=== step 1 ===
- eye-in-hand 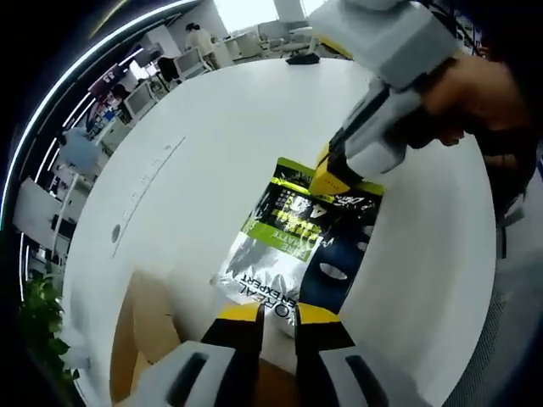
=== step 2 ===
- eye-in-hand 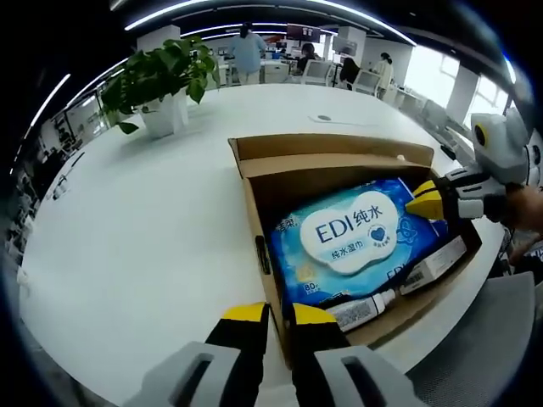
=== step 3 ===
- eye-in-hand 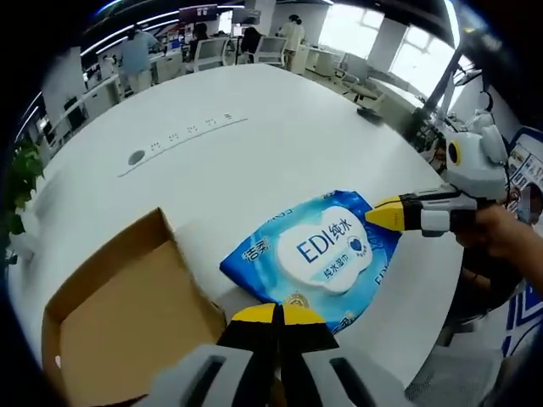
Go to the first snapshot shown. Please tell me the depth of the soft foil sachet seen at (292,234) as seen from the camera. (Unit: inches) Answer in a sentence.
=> The soft foil sachet seen at (292,234) lies at roughly 6.7 in from the camera.
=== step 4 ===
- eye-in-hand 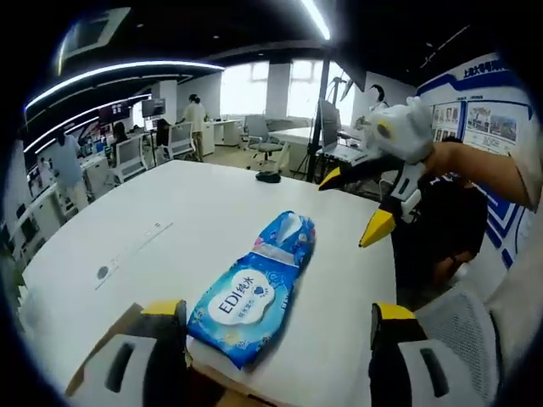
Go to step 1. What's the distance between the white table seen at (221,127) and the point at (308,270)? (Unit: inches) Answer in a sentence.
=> A straight line from the white table seen at (221,127) to the point at (308,270) would be 11.1 in long.
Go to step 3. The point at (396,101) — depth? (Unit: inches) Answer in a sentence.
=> The point at (396,101) is at a depth of 46.4 in.
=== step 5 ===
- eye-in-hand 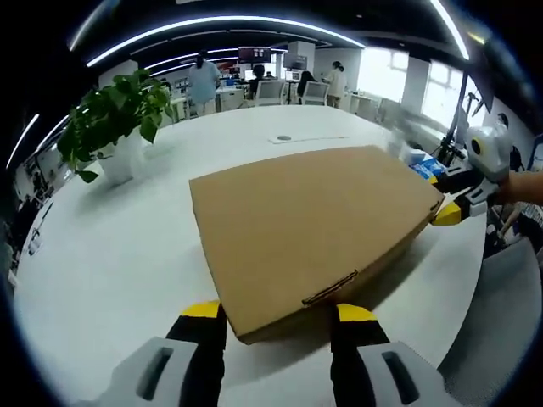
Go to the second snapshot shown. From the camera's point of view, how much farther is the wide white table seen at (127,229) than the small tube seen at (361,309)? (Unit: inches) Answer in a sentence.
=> Behind the small tube seen at (361,309), at a greater camera distance, sits the wide white table seen at (127,229), by 2.9 in.
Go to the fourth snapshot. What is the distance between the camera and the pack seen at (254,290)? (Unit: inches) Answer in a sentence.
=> The camera sees the pack seen at (254,290) at a depth of 9.8 in.
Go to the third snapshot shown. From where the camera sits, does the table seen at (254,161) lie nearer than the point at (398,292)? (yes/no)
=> No.
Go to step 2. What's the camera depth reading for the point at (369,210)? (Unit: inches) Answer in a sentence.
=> The camera sees the point at (369,210) at a depth of 6.9 in.
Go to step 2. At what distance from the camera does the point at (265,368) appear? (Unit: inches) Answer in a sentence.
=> The camera sees the point at (265,368) at a depth of 5.3 in.
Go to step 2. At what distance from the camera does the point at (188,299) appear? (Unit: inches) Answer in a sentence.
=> The range from the camera to the point at (188,299) is 6.7 in.
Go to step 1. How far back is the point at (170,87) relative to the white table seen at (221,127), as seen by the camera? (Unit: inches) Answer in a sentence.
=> The depth of the point at (170,87) minus the depth of the white table seen at (221,127) comes out to 63.3 in.
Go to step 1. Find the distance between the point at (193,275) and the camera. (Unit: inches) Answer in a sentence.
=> Looking through the camera, the point at (193,275) is about 7.0 in away.
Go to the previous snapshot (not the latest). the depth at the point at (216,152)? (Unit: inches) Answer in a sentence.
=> The z-distance from the camera to the point at (216,152) is 150.9 in.
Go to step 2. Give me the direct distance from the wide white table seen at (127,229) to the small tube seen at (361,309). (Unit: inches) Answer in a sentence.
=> The actual distance between the wide white table seen at (127,229) and the small tube seen at (361,309) is close to 13.7 in.
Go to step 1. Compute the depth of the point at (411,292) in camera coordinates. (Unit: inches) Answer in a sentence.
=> The camera sees the point at (411,292) at a depth of 4.8 in.
